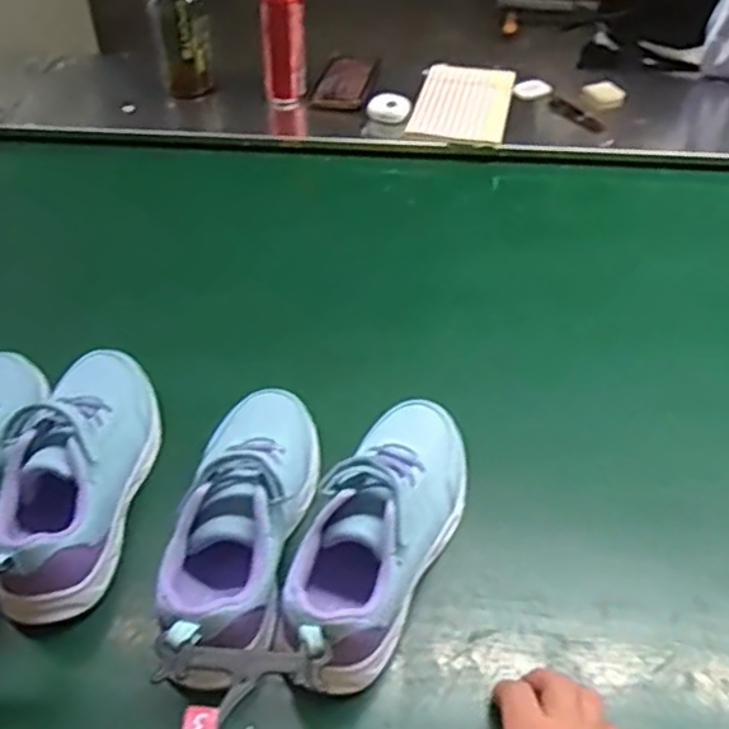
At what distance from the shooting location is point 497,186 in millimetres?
975

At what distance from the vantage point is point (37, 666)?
0.558m

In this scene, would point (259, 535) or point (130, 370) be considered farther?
point (130, 370)

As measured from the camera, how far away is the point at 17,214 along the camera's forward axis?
3.179ft

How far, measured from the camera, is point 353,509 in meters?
0.564

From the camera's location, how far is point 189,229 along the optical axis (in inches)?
43.34

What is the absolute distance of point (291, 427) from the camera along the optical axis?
637mm

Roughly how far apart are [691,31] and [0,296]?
3.399ft

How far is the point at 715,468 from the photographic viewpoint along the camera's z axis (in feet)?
2.463

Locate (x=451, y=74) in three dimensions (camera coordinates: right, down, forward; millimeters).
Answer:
(123, -409, 1107)

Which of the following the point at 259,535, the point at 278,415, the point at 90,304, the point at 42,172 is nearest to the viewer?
the point at 259,535

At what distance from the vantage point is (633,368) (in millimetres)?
826

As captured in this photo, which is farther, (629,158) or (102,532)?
(629,158)

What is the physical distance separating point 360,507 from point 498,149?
0.616 m

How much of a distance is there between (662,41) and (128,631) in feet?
3.626

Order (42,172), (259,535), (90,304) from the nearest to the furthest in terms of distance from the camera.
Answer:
(259,535)
(42,172)
(90,304)

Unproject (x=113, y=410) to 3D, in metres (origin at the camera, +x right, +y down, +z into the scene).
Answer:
(-0.206, 0.038, 0.645)

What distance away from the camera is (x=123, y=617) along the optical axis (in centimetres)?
57.3

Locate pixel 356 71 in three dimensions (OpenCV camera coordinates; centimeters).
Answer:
(-1.2, -41.9, 112.2)

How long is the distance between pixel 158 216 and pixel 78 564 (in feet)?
2.068

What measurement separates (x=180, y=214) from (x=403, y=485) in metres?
0.661

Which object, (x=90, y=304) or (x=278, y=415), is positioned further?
(x=90, y=304)

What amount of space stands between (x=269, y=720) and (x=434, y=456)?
0.731ft
